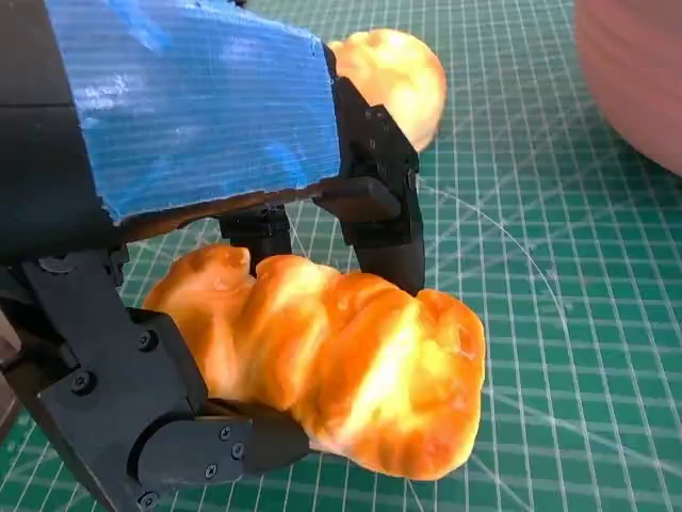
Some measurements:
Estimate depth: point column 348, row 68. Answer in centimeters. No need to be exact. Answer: Somewhere near 20 cm.
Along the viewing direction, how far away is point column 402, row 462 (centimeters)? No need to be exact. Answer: Its depth is about 11 cm.
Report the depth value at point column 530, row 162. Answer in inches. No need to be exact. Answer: Maybe 8 in.
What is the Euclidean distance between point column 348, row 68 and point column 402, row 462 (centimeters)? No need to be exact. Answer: The distance is about 17 cm.
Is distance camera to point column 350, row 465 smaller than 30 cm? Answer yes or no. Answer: Yes
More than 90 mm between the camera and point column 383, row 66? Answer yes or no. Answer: Yes
